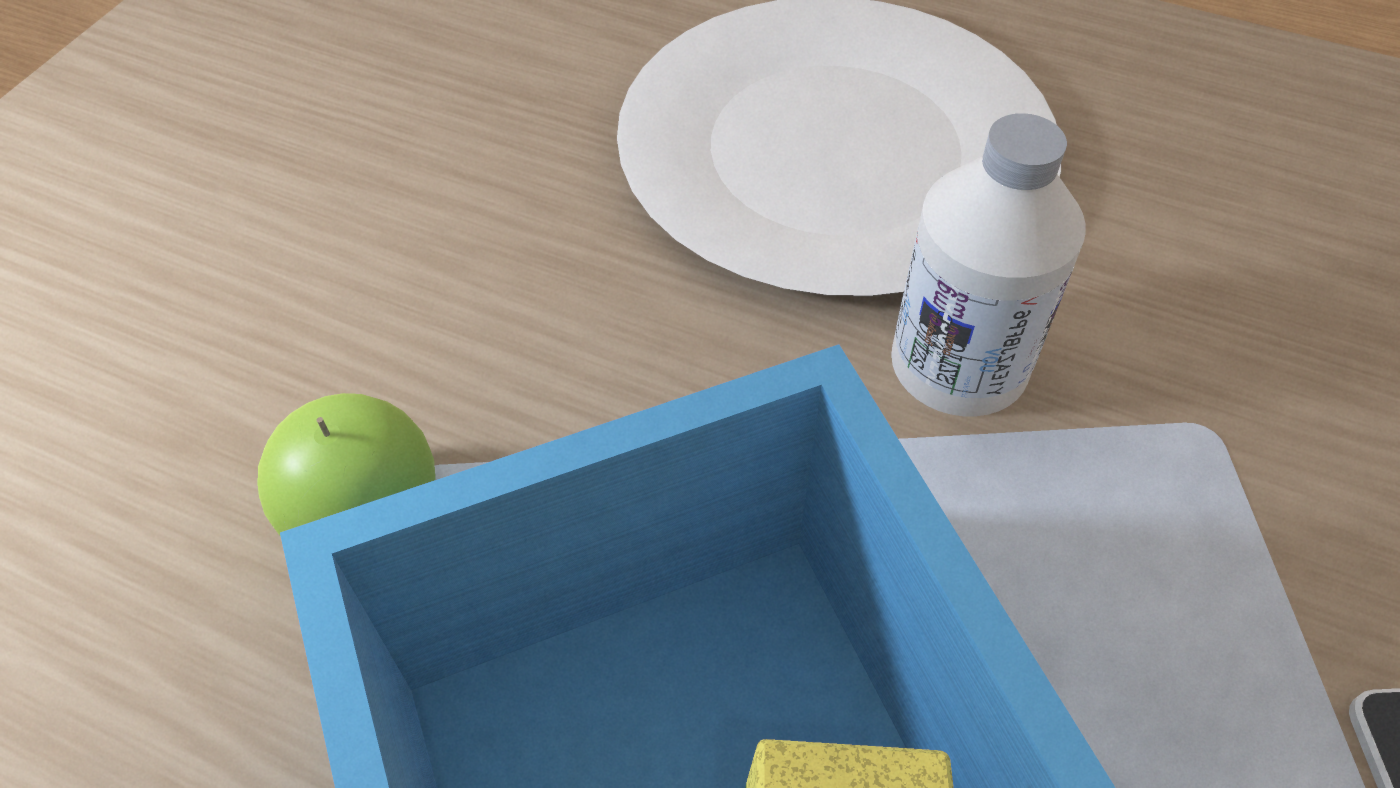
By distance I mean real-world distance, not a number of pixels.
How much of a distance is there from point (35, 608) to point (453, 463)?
7.22 inches

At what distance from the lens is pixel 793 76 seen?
0.670 m

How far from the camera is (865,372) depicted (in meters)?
0.543

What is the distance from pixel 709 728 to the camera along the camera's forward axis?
43.6 centimetres

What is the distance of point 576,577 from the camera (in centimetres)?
42.7

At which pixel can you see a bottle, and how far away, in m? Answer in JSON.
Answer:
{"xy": [988, 271], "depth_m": 0.449}

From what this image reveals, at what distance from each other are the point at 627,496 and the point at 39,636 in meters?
0.268

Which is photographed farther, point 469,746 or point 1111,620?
point 1111,620

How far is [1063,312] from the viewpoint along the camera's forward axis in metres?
0.565

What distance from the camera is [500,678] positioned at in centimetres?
44.9

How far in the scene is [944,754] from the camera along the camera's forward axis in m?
0.321

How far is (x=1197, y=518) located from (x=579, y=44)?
0.452m

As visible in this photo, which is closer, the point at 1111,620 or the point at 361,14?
the point at 1111,620

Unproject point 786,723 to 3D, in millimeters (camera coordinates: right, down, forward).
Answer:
(34, 130, 437)

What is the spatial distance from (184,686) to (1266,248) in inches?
22.25

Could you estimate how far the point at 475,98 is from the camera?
0.665m

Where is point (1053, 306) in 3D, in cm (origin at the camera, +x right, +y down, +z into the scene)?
(15.2, -3.8, 47.7)

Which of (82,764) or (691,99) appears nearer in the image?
(82,764)
